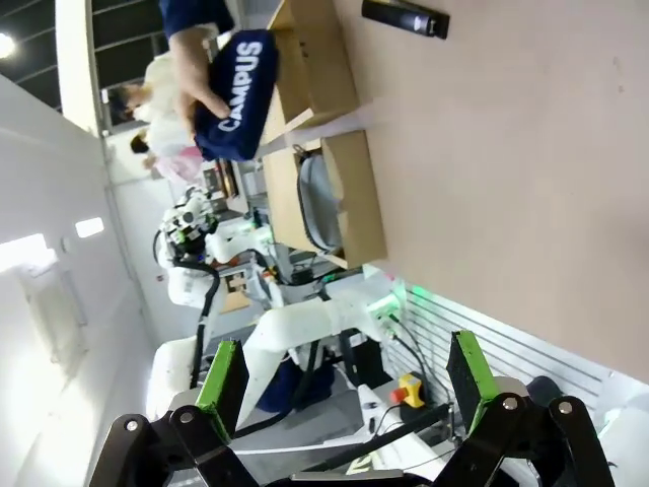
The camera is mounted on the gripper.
Q: Please estimate how far the spot at (79,339) lies from the spot at (63,426). Use mm.
A: about 1016 millimetres
Q: Which sits closer to the camera, the spot at (412,41) or the spot at (63,426), in this frame?
A: the spot at (412,41)
Q: Give me the depth of the spot at (614,407). Use mm.
A: about 377 millimetres
Q: Estimate how far from the lens the spot at (122,22) is. Use mm.
A: about 4364 millimetres
Q: If you stretched a string from the spot at (565,61) straight to the spot at (122,22), how long would it be, in mm?
A: about 6296 millimetres
